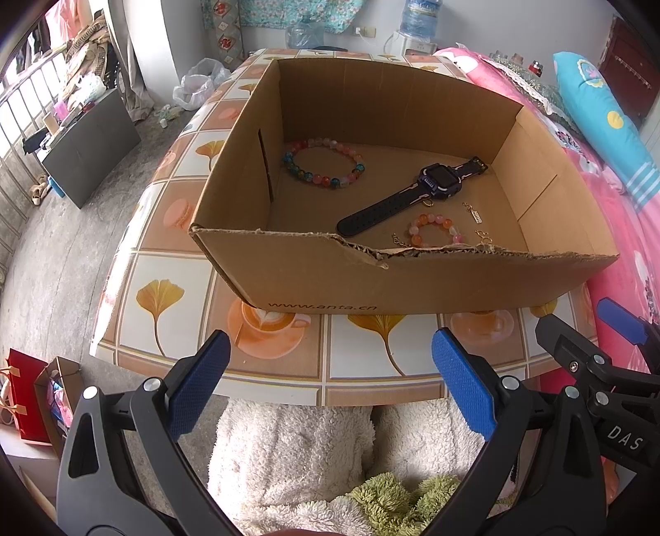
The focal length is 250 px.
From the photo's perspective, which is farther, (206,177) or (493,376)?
(206,177)

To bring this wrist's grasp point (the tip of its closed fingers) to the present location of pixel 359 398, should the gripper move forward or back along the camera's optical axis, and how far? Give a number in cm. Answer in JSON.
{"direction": "forward", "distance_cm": 3.5}

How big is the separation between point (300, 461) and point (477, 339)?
18.0 centimetres

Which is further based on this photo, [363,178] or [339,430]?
[363,178]

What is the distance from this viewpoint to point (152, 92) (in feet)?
3.527

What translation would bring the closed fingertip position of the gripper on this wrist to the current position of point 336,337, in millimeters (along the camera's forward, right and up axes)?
(56, 4, -22)

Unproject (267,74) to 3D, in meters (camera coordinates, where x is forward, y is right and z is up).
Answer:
(0.167, -0.055, 0.160)

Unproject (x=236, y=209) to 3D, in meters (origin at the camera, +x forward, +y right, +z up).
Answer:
(0.141, -0.057, 0.032)

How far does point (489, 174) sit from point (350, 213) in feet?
0.721

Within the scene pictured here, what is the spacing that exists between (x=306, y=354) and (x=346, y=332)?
3.5 centimetres

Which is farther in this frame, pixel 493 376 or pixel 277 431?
pixel 277 431

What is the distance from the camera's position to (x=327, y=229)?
229 mm

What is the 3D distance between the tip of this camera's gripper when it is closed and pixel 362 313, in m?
0.063

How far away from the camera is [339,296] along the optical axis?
151 millimetres

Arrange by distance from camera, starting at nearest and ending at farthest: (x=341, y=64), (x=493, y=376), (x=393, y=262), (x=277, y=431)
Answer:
(x=493, y=376) < (x=393, y=262) < (x=277, y=431) < (x=341, y=64)

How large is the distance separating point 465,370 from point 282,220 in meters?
0.198

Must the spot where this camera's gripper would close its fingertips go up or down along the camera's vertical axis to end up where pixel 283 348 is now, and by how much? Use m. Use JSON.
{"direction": "down", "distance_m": 0.030}

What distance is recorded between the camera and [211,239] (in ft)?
0.319

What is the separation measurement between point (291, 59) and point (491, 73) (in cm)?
59.9

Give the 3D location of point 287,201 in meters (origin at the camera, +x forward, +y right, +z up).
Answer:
(0.242, -0.044, 0.060)

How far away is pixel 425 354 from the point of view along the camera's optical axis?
0.598 feet

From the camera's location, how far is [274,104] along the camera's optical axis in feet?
0.689

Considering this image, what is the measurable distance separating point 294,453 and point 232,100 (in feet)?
1.584

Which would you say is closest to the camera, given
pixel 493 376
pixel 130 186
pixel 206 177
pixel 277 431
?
pixel 493 376

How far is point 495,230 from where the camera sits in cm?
24.2

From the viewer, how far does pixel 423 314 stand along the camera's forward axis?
0.198 metres

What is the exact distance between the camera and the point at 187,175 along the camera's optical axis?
0.254 m
